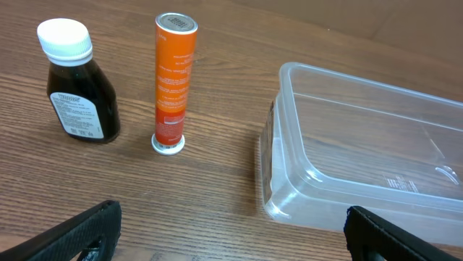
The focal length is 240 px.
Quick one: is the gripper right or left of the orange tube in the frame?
right
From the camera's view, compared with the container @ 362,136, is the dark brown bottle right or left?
left
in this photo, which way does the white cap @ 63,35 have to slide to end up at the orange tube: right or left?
right
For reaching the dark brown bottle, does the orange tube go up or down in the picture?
down
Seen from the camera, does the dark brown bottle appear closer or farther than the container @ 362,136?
closer
